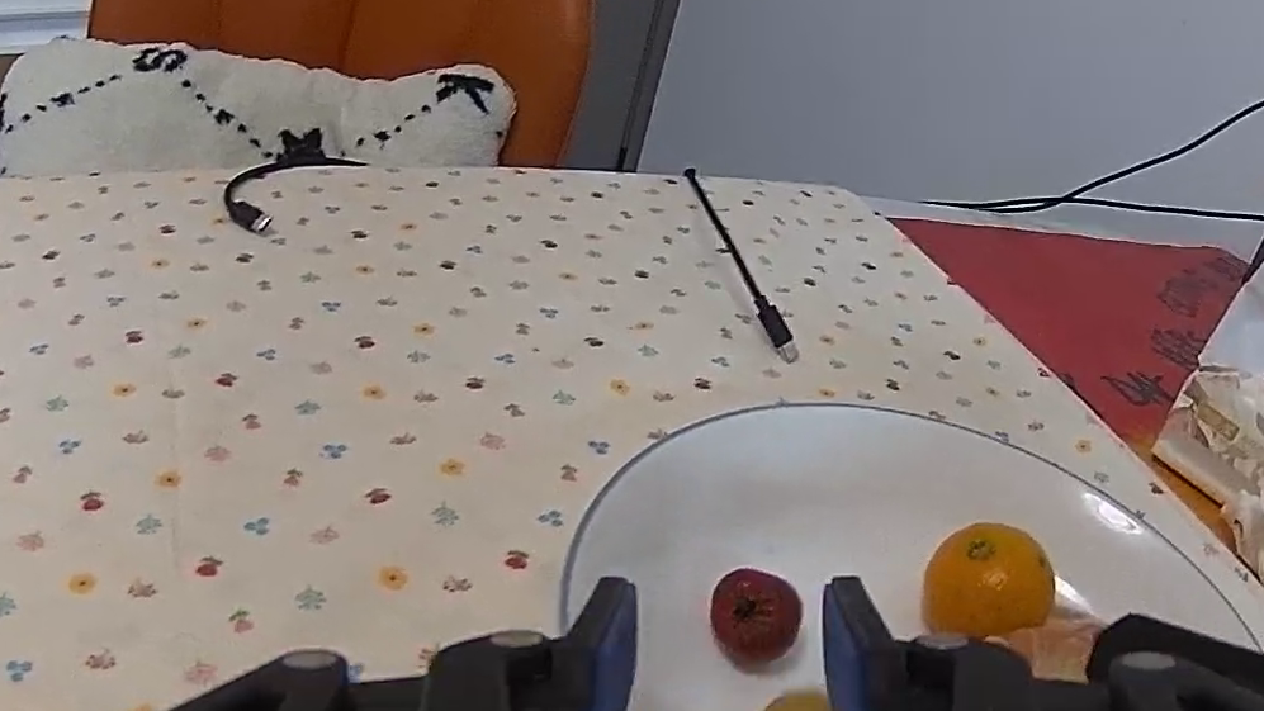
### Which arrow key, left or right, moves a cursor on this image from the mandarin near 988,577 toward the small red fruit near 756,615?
Left.

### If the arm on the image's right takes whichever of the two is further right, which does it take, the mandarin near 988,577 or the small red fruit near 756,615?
The mandarin.

